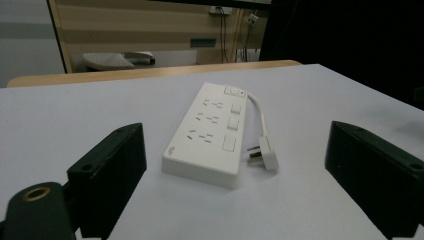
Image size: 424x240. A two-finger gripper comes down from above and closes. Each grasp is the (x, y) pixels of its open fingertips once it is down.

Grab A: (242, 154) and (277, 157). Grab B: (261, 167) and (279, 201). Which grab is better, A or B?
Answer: A

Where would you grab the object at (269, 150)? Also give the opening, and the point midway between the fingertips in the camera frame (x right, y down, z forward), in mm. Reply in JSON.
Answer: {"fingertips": [[257, 146], [272, 173]], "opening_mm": 49, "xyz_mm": [68, 51, 281]}

